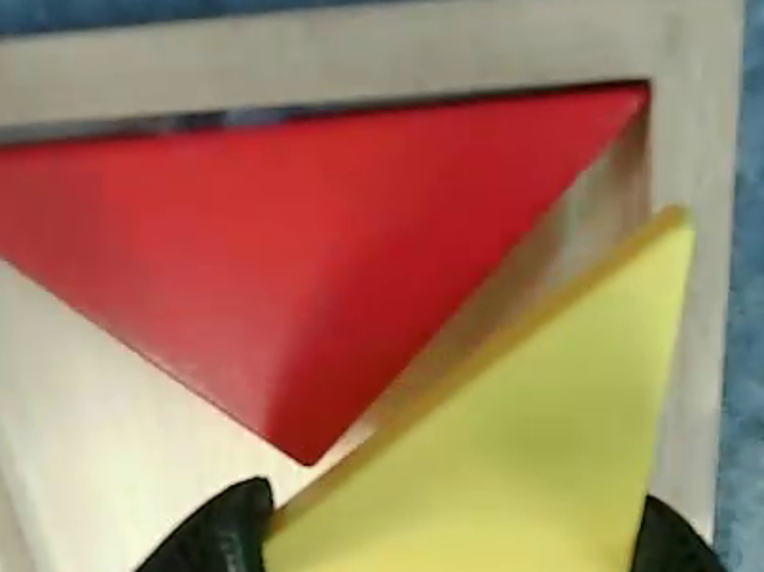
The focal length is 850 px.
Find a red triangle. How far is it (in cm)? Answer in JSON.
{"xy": [281, 266], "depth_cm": 11.0}
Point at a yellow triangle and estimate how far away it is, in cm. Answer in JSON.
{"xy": [461, 550], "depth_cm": 10.7}
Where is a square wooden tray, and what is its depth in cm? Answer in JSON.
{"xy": [57, 455], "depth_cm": 13.6}
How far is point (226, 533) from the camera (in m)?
0.103
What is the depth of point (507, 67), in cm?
9.9
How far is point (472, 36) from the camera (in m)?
0.098
